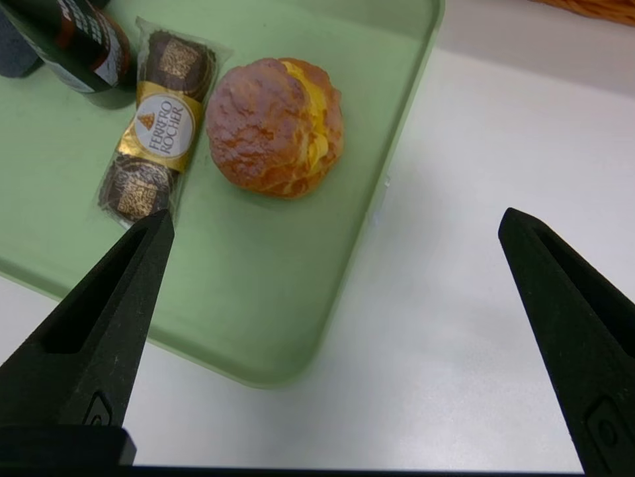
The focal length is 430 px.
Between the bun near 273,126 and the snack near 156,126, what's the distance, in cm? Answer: 7.7 cm
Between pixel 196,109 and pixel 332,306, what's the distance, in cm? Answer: 14.0 cm
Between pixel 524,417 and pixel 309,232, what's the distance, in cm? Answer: 15.5 cm
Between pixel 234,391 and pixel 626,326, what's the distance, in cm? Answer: 21.5 cm
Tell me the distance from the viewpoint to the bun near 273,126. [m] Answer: 0.207 m
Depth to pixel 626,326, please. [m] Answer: 0.079 m
